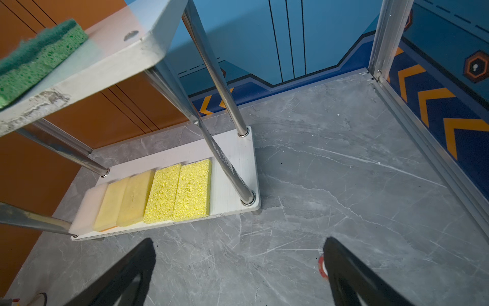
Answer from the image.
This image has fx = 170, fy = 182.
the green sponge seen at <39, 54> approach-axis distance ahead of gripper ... 0.110 metres
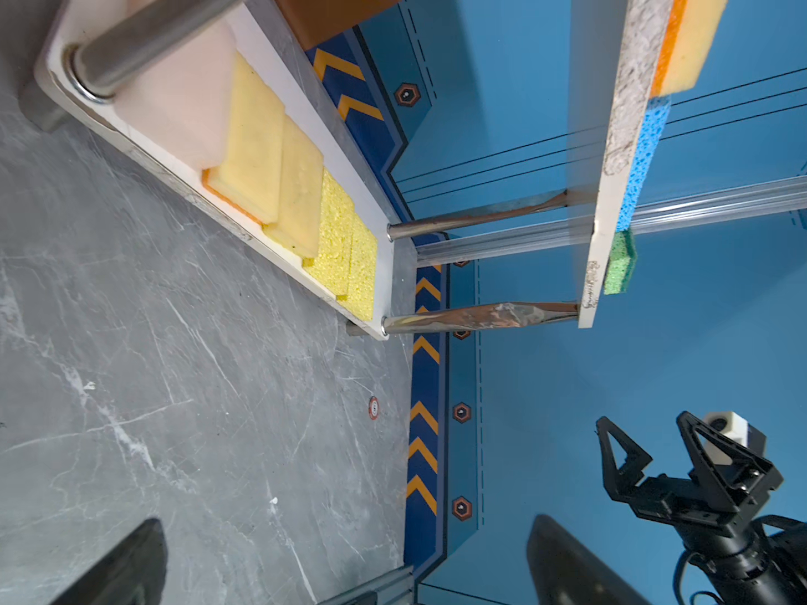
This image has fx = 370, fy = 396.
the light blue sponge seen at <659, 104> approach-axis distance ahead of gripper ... 0.162 metres
